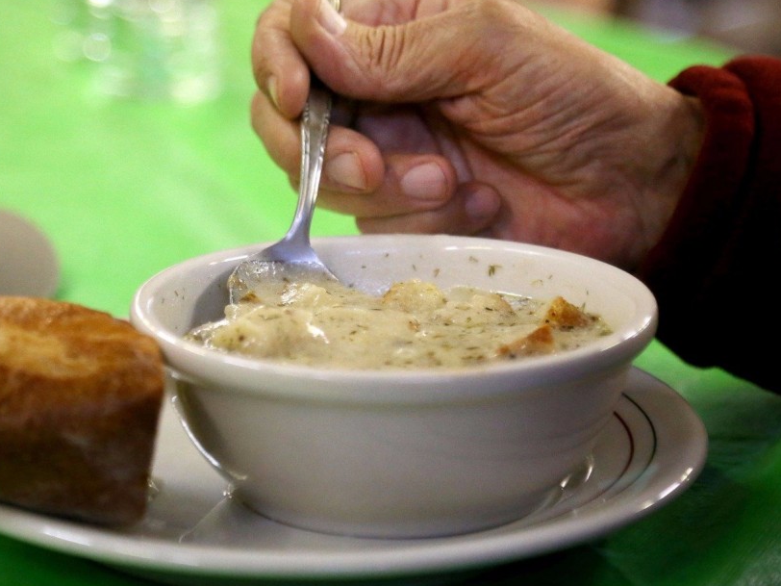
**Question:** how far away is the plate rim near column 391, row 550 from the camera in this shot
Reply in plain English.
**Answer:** 42.0 cm, roughly.

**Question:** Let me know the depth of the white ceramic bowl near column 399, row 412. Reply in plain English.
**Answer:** 43.9 cm.

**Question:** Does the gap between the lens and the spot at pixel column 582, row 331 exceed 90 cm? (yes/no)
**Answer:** no

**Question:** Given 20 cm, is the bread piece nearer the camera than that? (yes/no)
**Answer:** no

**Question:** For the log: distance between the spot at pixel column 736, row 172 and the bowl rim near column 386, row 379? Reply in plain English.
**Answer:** Best guess: 23.8 cm.

